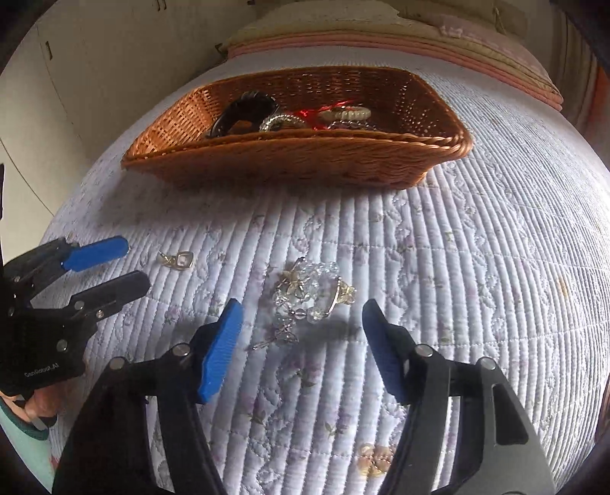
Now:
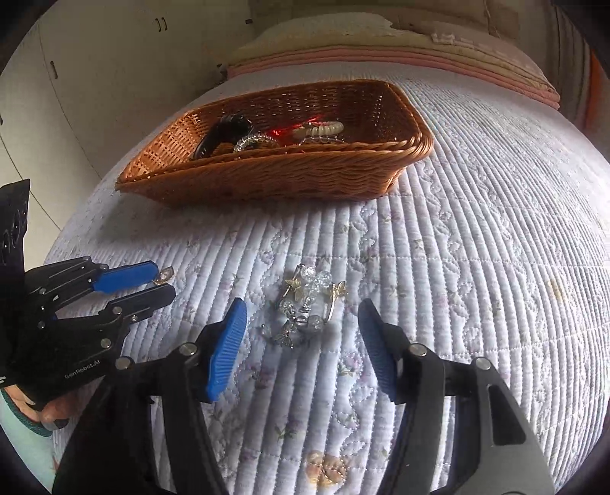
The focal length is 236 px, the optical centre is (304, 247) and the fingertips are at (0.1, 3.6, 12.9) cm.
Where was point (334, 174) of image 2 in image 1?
[377, 162]
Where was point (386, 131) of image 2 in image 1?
[414, 122]
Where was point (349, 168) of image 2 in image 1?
[395, 158]
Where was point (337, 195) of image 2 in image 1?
[372, 183]
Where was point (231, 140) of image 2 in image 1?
[250, 119]
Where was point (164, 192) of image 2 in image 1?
[175, 172]
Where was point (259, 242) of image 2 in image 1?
[290, 228]
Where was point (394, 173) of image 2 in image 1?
[433, 166]
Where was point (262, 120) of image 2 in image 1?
[279, 99]
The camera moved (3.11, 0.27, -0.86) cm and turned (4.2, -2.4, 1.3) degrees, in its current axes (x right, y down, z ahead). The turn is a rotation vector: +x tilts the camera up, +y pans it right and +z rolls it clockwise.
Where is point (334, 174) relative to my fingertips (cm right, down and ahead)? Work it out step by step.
Same point in image 1: (377, 162)
Lens distortion: too large to triangulate
Depth by eye ≈ 14.8 cm
Right of the camera ≈ 2.0 cm
Down from the camera ≈ -4.8 cm
Offset = (right, down, depth) − fingertips = (2.0, -4.8, 14.8) − (0.1, 3.6, 12.9) = (1.9, -8.4, 1.9) cm
Between the fingers? no
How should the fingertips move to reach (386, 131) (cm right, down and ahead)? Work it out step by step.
Same point in image 1: (414, 122)
Lens distortion: too large to triangulate
Depth by eye ≈ 19.6 cm
Right of the camera ≈ 7.9 cm
Down from the camera ≈ -11.2 cm
Offset = (right, down, depth) − fingertips = (7.9, -11.2, 19.6) − (0.1, 3.6, 12.9) = (7.8, -14.8, 6.7) cm
Between the fingers? no
